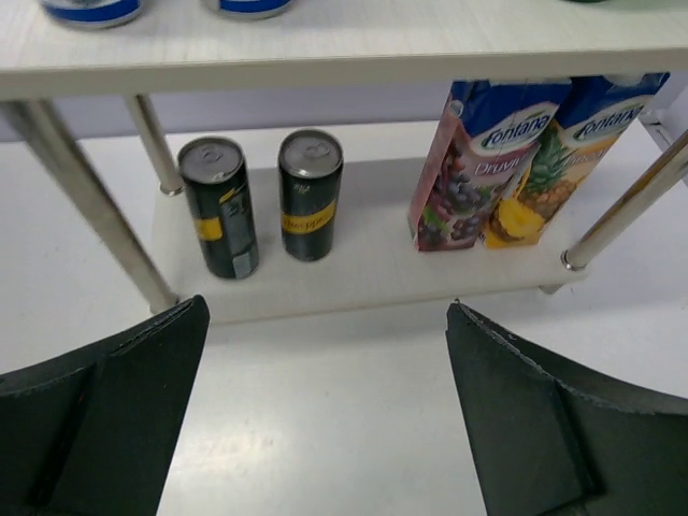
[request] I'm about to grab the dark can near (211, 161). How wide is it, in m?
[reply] 0.051 meters.
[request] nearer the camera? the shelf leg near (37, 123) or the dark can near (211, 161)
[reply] The shelf leg.
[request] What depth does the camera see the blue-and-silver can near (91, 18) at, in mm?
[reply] 195 millimeters.
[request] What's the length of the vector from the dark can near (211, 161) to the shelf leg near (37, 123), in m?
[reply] 0.132 meters.
